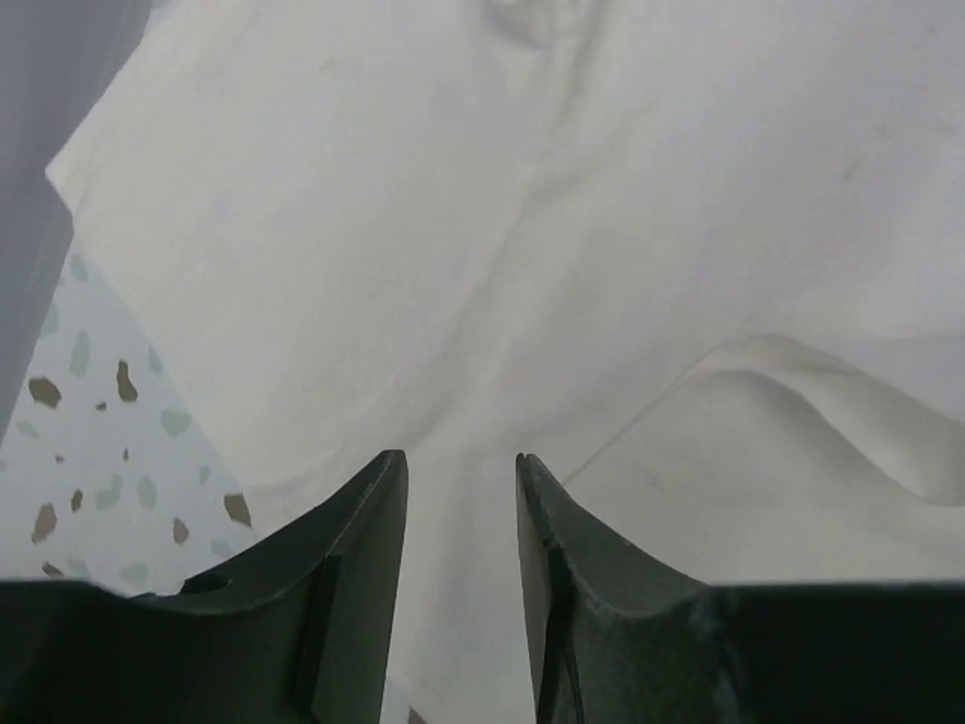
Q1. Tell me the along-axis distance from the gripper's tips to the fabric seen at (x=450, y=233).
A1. 4.2 in

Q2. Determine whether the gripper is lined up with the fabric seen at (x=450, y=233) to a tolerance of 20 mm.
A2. Yes

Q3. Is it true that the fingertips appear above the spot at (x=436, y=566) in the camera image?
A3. Yes

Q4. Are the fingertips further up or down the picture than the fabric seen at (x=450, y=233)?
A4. Down

